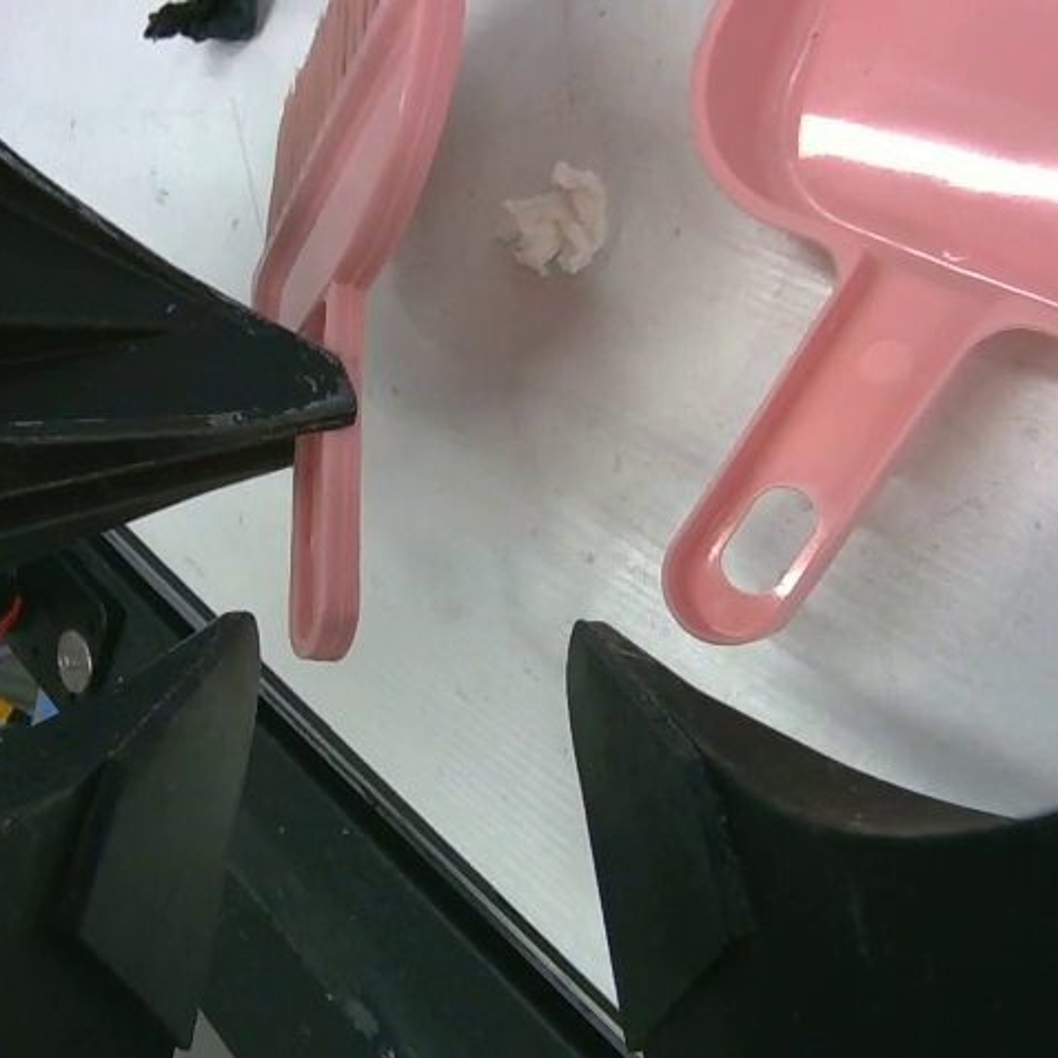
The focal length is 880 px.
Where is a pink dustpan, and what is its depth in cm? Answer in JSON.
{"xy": [950, 143], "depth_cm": 18.3}
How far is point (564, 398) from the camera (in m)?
0.245
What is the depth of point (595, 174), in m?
0.233
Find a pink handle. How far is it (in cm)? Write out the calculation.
Location: (894, 331)
Endpoints: (692, 630), (933, 279)
Apparent size = √((933 - 692)² + (630 - 279)²) = 426 px
Physical size ≈ 8.1 cm
Depth = focal length × physical size / apparent size = 880 × 8.1 / 426 = 16.7 cm
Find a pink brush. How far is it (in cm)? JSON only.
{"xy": [369, 105], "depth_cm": 18.1}
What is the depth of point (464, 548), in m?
0.270
